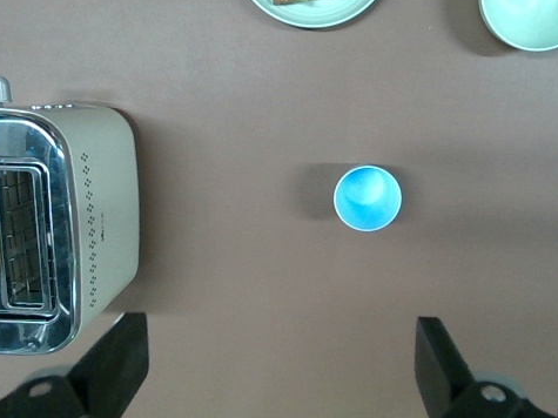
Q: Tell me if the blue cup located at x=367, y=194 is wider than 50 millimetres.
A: yes
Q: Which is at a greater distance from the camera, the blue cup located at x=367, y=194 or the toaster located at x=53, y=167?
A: the blue cup
